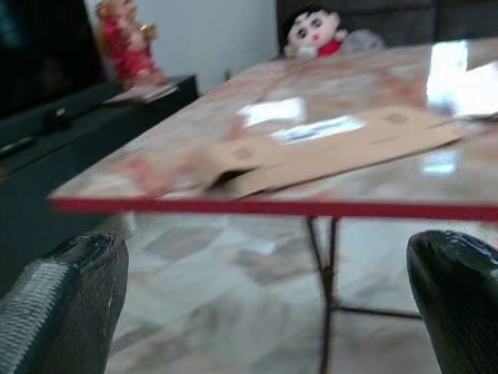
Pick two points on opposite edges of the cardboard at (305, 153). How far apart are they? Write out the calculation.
Physical size ≈ 28.3 cm
Opposite edges: (197, 176), (450, 123)
Size in pixels = sqrt((450 - 197)^2 + (176 - 123)^2) = 258 px
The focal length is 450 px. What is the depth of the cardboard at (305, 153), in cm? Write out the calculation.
Depth = focal length * physical size / size in pixels = 450 * 28.3 / 258 = 49.4 cm
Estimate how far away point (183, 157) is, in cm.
57.0
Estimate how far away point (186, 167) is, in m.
0.532
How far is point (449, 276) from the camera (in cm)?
8.1
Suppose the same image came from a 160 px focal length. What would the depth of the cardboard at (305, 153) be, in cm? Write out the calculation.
Depth = focal length * physical size / size in pixels = 160 * 28.3 / 258 = 17.6 cm
